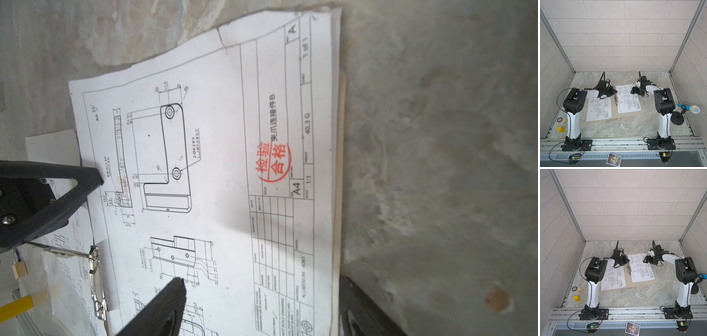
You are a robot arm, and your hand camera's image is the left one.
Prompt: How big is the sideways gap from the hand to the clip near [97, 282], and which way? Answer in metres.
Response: Best guess: 0.194 metres left.

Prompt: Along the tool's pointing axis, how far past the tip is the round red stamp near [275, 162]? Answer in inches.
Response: Roughly 1.4 inches ahead of the tips.

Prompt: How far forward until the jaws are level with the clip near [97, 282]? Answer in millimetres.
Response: 90 millimetres or so.

